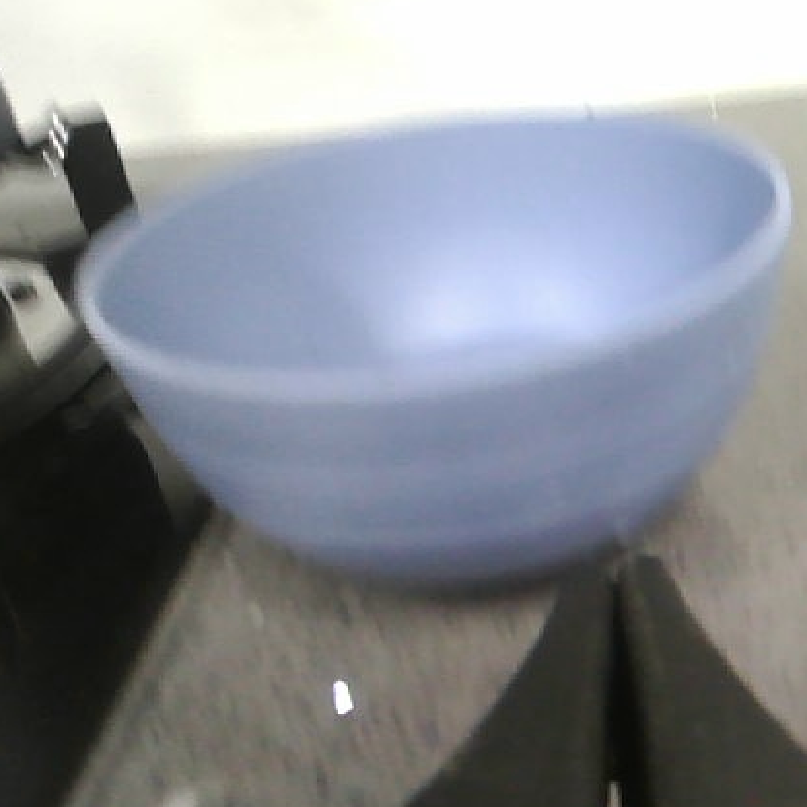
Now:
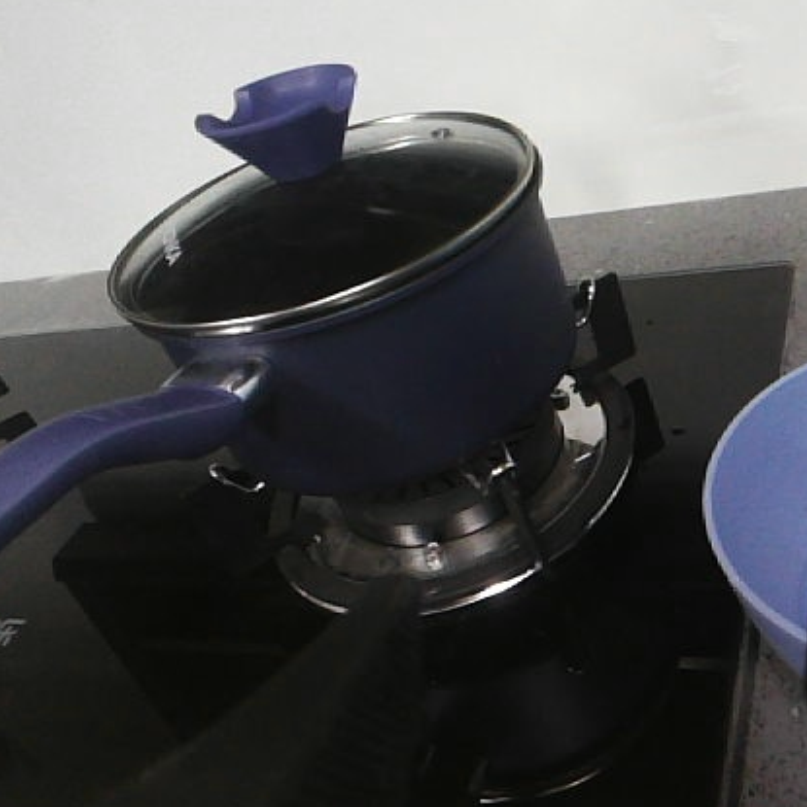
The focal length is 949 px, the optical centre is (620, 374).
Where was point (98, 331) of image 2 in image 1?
out of view
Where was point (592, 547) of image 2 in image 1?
[13, 449]
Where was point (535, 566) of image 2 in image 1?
out of view
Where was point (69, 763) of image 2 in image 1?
out of view
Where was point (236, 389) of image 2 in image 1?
out of view
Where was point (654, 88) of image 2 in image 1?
out of view
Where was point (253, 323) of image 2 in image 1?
out of view
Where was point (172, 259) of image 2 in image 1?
out of view
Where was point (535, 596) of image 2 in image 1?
out of view
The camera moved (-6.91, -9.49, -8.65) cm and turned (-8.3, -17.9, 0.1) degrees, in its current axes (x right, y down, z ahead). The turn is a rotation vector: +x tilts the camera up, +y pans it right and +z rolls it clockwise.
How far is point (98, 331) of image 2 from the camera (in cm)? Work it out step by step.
Match in image 1: out of view, so can't triangulate
Estimated depth ≈ 70.6 cm
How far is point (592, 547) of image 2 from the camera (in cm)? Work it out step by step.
Match in image 1: (13, 449)
Lens distortion: small
Corrected for the turn = (13, 449) rotated by (8.3, 17.9, -0.1) degrees = (372, 310)
Shift in y = 310 - 547 = -237 px
Pixels from centre = 310 - 374 = -64 px
Depth = (focal length × move down - pixels from centre × move ahead) / shift = (949 × (-9.49) - (-64) × (-8.65)) / (-237) = (-9006.01 - 553.6) / (-237) = -9559.61 / (-237) = 40.3 cm
